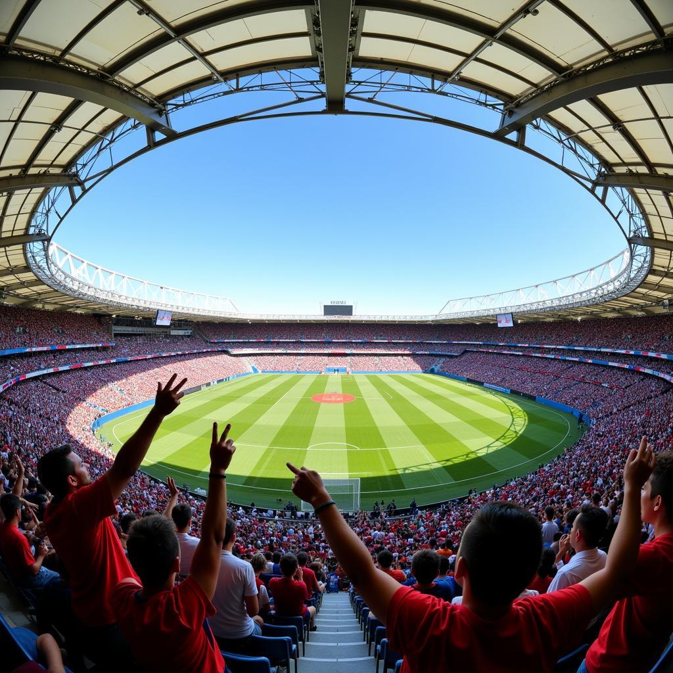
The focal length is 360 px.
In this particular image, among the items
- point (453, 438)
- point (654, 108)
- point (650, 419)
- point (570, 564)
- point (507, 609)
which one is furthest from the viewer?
point (453, 438)

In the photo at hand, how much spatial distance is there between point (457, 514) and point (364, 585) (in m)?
17.2

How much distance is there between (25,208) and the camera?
13016 mm

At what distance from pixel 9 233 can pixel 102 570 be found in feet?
57.8

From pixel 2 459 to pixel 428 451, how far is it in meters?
23.5

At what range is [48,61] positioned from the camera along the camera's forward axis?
672 centimetres

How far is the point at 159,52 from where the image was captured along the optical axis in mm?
7207

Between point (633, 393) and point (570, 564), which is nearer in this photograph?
point (570, 564)

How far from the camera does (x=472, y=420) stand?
109ft

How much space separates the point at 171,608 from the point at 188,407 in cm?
4012

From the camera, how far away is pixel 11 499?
14.1 feet

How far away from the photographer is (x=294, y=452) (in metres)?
25.5

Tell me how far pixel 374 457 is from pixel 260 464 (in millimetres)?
7878

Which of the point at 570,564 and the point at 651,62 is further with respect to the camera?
the point at 651,62

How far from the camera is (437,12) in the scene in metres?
6.39

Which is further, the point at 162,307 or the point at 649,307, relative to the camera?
the point at 162,307

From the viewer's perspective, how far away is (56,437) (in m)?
21.2

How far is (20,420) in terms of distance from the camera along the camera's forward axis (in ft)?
70.2

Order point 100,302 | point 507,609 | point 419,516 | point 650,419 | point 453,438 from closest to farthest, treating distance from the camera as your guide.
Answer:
1. point 507,609
2. point 419,516
3. point 650,419
4. point 453,438
5. point 100,302

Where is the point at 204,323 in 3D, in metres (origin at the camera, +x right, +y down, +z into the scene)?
(-26.57, -2.70, 71.31)

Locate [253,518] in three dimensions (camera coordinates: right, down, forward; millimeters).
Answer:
(-3958, 8651, 16922)

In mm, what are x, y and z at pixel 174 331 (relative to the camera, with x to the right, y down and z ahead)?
(-28556, -869, 62656)

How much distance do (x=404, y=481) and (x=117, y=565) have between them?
21037 millimetres
